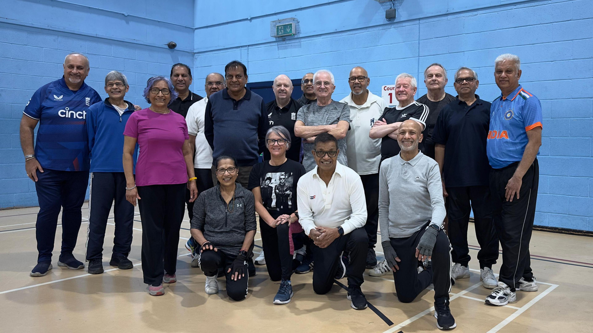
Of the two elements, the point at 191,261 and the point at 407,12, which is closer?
the point at 191,261

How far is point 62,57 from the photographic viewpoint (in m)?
7.20

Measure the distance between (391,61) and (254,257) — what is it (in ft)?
12.2

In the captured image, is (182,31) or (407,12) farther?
(182,31)

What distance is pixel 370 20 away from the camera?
6.65m

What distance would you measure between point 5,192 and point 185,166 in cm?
507

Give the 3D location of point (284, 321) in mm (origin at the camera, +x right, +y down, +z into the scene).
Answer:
(-74, 945, 2703)

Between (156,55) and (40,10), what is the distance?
2.04 meters

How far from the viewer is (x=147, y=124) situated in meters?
3.12

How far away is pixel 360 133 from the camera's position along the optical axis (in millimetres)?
3764

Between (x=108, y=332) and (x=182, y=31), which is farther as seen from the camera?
(x=182, y=31)

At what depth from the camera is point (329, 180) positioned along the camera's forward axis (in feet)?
10.3

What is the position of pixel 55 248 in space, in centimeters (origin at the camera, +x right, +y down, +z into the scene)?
(-247, 84, 454)

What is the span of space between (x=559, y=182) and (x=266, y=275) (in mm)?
3886

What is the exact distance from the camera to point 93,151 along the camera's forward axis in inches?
145

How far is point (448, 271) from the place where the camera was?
8.66ft

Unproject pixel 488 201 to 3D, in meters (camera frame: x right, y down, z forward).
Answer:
(1.42, 0.26, 3.27)

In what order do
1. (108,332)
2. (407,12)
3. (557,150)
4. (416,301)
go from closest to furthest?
(108,332), (416,301), (557,150), (407,12)

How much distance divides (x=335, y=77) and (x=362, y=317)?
4933 mm

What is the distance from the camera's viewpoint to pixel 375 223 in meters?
3.83

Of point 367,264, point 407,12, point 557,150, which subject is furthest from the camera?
point 407,12

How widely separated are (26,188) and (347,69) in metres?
5.40

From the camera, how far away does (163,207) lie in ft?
10.5
